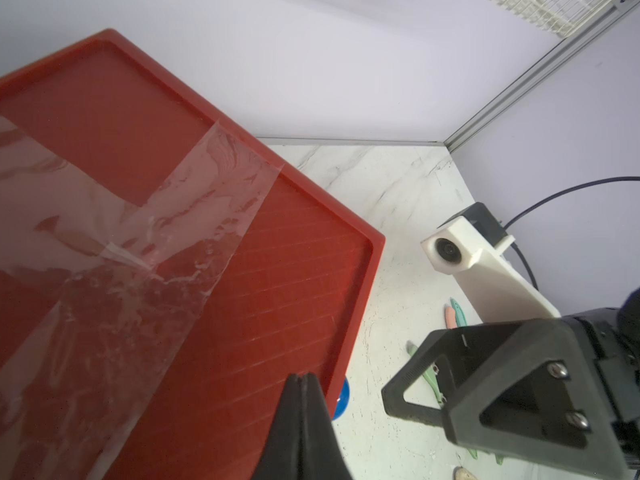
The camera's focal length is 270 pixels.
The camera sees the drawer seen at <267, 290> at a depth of 13.3 cm.
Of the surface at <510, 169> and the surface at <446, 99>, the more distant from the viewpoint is the surface at <510, 169>.
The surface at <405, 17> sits 38.2 cm from the camera.
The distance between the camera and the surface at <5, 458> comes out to 8.0 cm.
